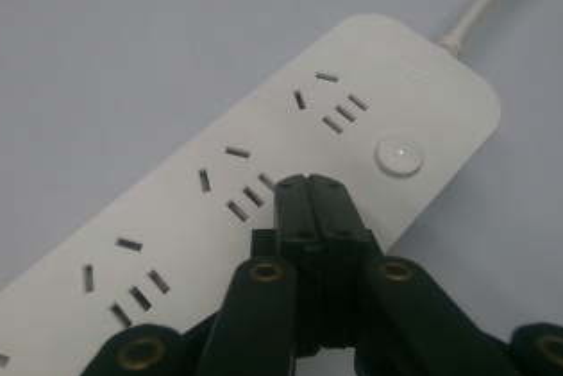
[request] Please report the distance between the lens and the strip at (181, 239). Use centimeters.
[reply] Looks like 11.1 centimeters.
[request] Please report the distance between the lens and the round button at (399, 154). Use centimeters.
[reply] Looks like 12.0 centimeters.
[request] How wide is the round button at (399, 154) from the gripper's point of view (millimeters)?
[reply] About 14 millimeters, judging by the image.
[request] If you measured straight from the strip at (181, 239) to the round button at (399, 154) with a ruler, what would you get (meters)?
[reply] I'd say 0.071 meters.
